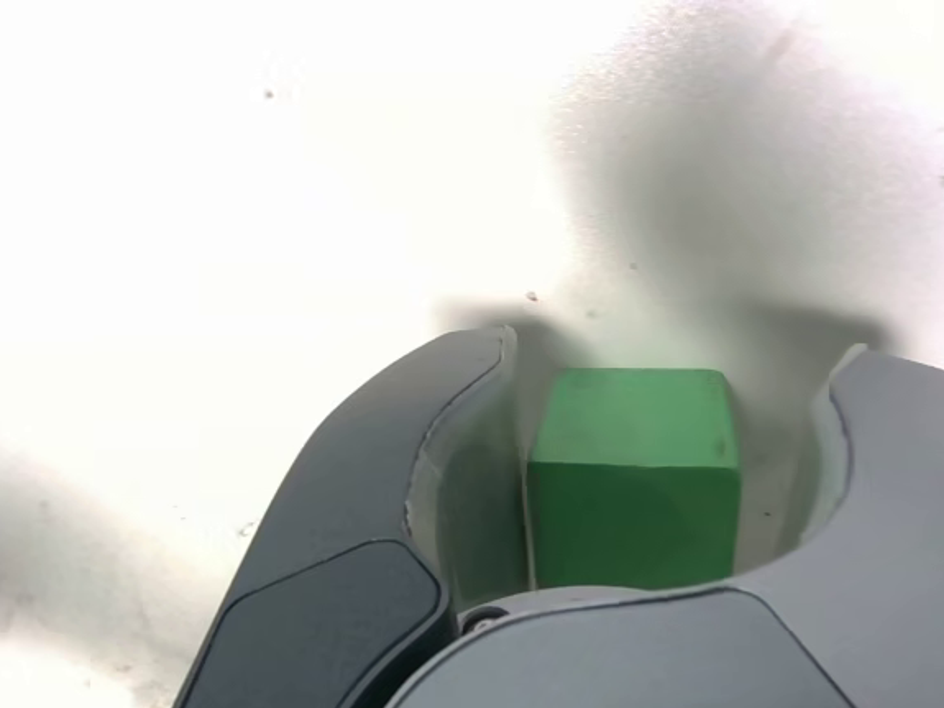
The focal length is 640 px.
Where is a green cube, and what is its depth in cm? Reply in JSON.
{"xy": [632, 475], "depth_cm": 12.0}
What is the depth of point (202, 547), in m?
0.215
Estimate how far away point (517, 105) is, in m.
0.130
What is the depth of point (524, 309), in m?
0.151
